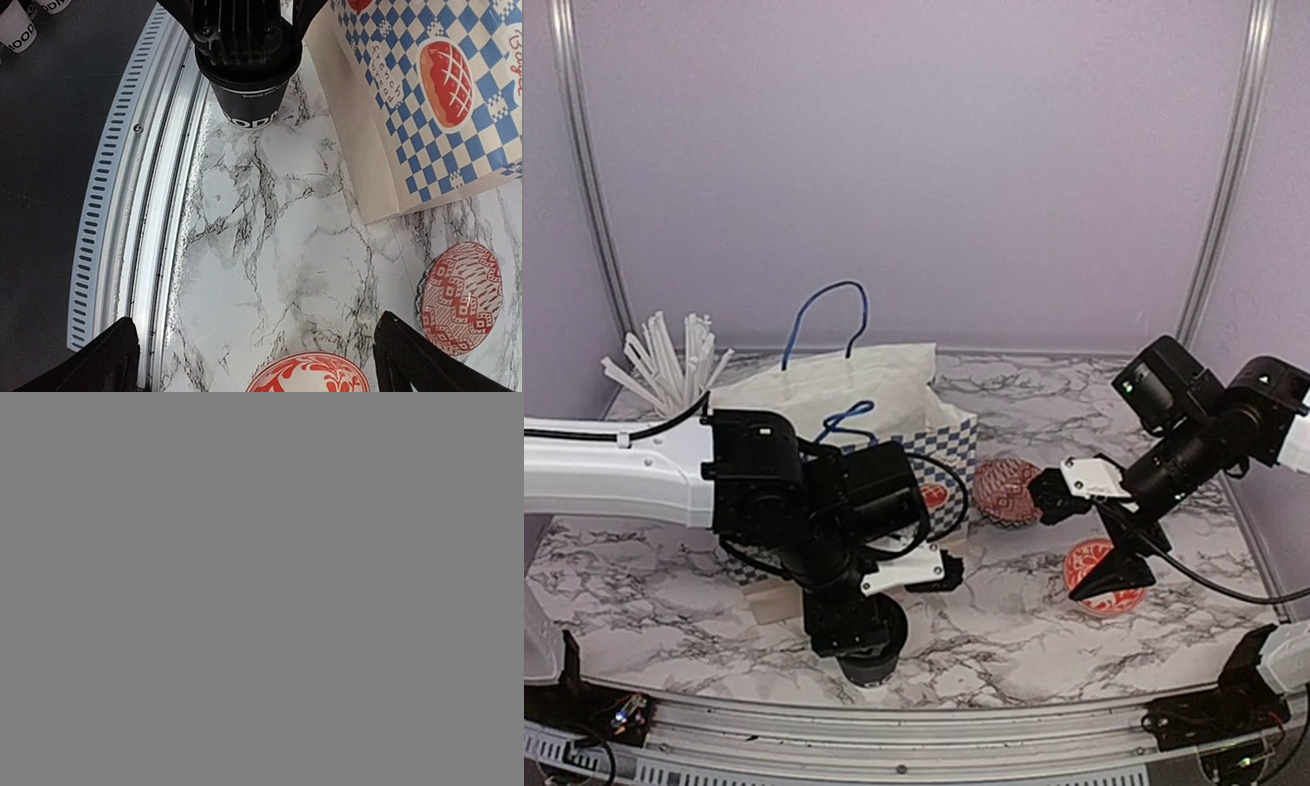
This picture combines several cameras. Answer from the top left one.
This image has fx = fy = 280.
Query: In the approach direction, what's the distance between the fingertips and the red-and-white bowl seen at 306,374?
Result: 0.072 m
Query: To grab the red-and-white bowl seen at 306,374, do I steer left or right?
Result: right
